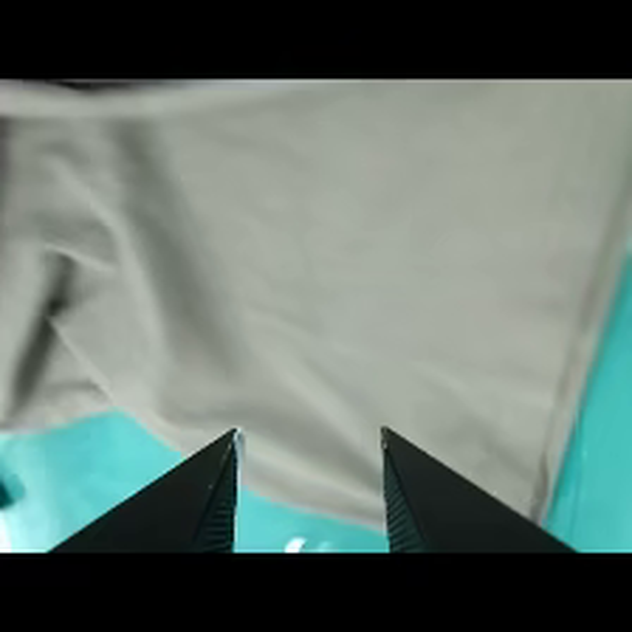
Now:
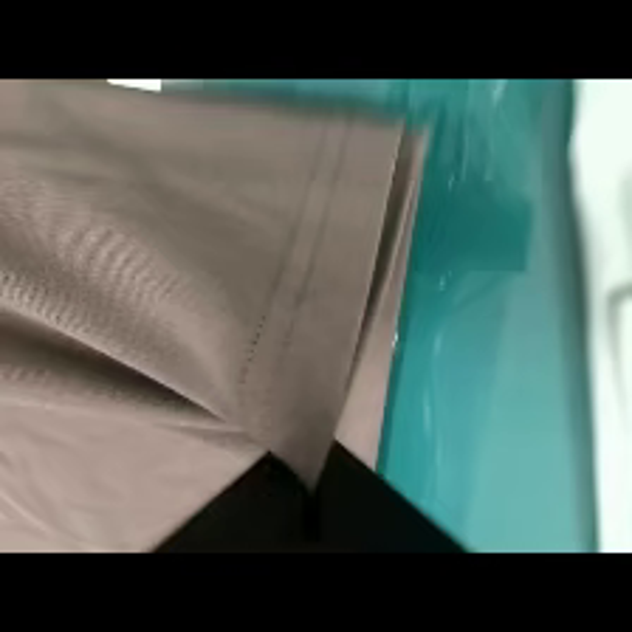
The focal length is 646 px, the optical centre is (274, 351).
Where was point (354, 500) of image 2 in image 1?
on the gripper
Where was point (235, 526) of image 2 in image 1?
on the gripper
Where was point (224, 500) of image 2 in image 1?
on the gripper
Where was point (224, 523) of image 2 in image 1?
on the gripper
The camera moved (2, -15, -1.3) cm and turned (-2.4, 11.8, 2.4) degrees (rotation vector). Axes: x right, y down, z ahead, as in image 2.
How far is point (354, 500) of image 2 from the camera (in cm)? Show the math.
Match in image 1: it moves with the camera, so can't triangulate
Depth by eye ≈ 12.2 cm
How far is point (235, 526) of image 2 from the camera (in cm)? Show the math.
Match in image 1: it moves with the camera, so can't triangulate
Depth by eye ≈ 11.2 cm
